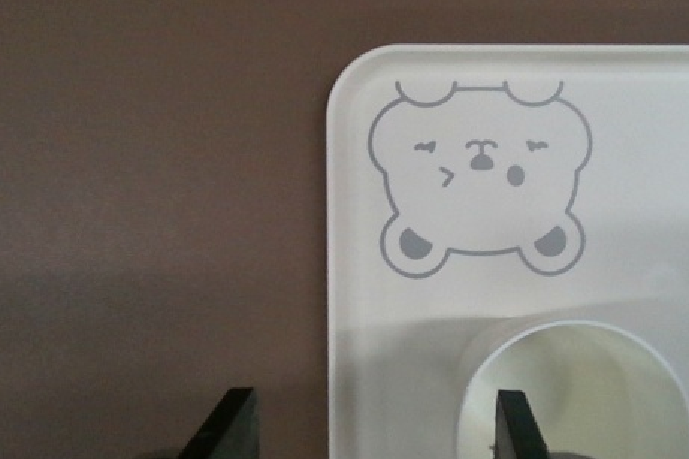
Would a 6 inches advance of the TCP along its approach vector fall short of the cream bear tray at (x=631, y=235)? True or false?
False

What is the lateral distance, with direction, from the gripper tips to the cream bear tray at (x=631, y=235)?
4.4 inches right

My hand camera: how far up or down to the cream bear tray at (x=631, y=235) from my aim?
1.7 inches up

